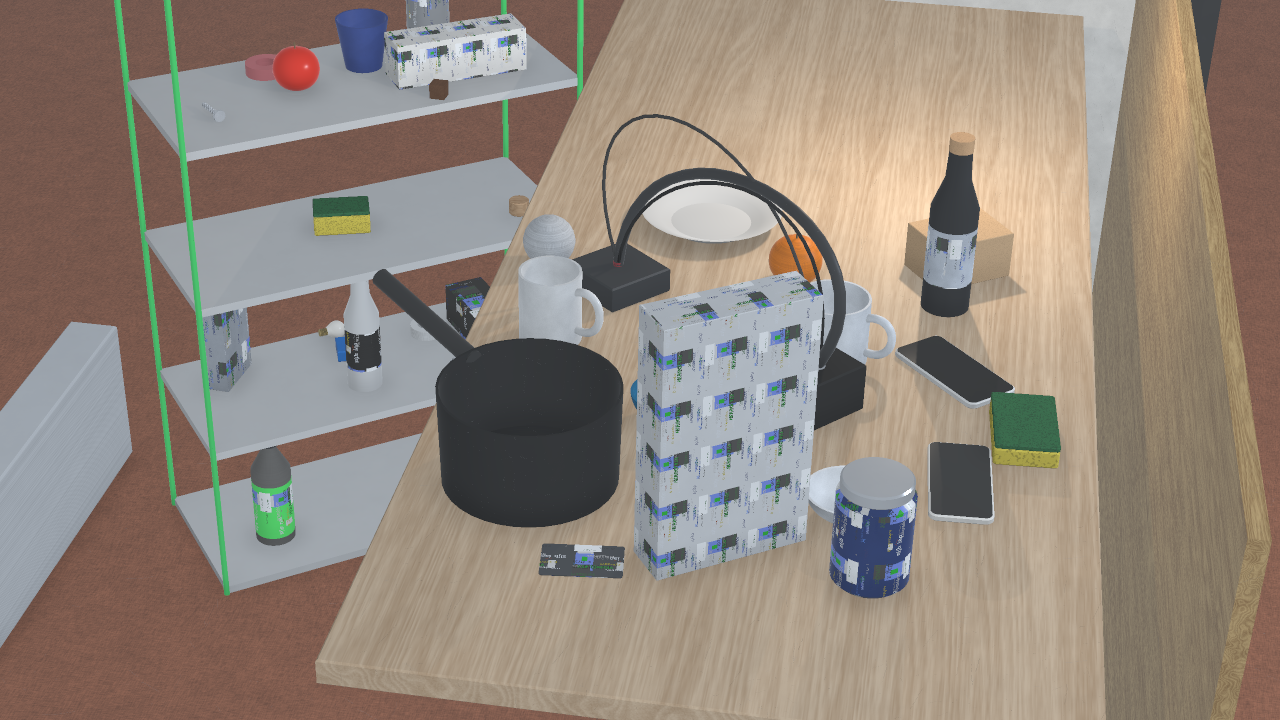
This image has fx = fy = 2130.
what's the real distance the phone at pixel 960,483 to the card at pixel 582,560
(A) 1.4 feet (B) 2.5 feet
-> A
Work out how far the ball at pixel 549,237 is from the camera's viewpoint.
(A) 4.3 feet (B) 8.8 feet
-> B
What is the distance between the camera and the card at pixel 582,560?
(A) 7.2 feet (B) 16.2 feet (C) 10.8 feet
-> A
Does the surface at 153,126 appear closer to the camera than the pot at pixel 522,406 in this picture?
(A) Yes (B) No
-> B
